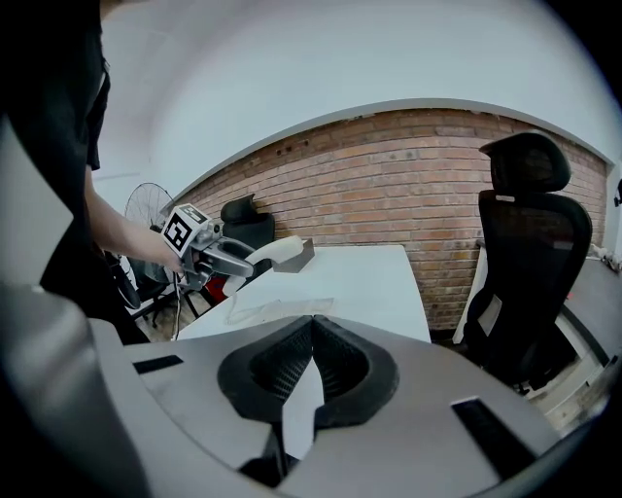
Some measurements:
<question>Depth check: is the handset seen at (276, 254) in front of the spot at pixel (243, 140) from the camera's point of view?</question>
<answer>yes</answer>
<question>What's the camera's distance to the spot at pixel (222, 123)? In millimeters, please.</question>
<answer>823 millimeters</answer>
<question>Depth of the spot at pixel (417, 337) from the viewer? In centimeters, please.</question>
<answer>22.6 centimeters</answer>
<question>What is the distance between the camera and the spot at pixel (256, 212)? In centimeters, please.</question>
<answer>88.9 centimeters</answer>
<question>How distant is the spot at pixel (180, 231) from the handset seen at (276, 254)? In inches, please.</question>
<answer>7.0 inches</answer>
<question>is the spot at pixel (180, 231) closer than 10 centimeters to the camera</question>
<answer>no</answer>
